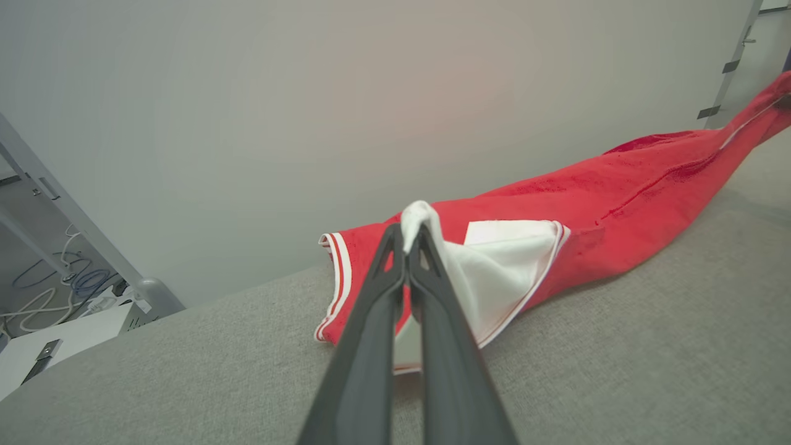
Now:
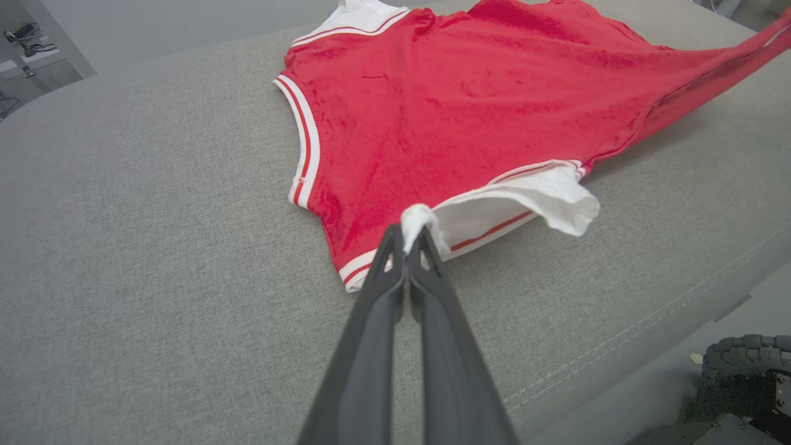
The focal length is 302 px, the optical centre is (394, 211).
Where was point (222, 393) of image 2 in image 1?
out of view
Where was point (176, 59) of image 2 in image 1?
[206, 345]
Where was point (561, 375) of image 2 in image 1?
out of view
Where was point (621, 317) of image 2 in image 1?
out of view
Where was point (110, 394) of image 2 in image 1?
out of view
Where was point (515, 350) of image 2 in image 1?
out of view
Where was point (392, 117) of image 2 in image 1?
out of view
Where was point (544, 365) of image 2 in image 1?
out of view
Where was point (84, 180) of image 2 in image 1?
out of view
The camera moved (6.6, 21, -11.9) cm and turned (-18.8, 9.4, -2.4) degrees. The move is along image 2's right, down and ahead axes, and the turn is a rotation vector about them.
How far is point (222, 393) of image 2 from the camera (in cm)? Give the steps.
Match in image 1: out of view, so can't triangulate
Depth ≈ 16.6 cm
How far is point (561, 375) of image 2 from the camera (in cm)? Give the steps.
Match in image 1: out of view, so can't triangulate
Depth ≈ 18.2 cm
